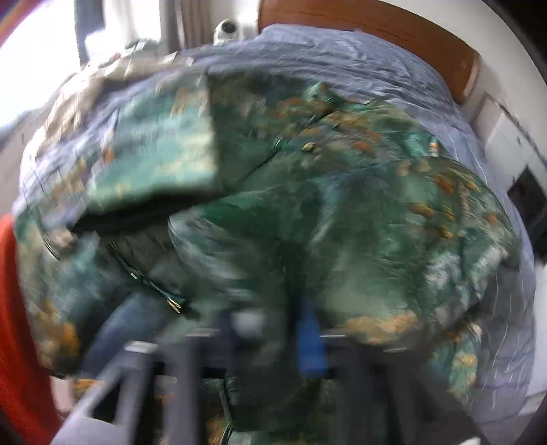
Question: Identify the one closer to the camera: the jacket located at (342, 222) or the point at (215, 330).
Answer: the point at (215, 330)

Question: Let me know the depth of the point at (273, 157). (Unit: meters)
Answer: roughly 0.196 m

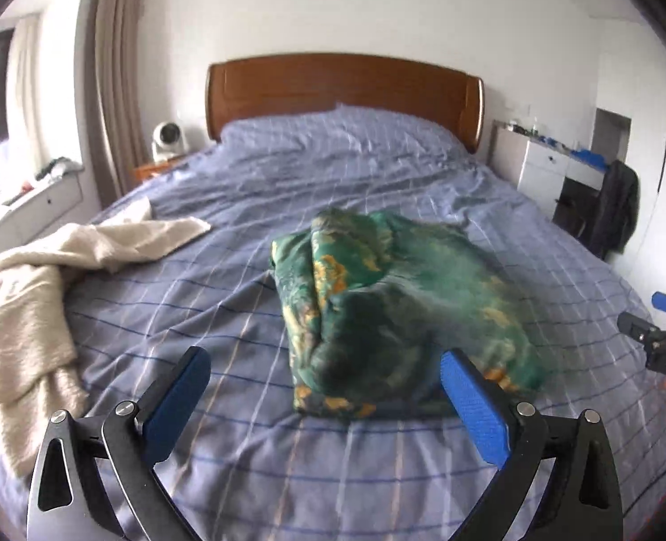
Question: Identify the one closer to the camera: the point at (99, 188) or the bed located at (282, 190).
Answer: the bed located at (282, 190)

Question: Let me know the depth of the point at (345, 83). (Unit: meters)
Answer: roughly 1.367 m

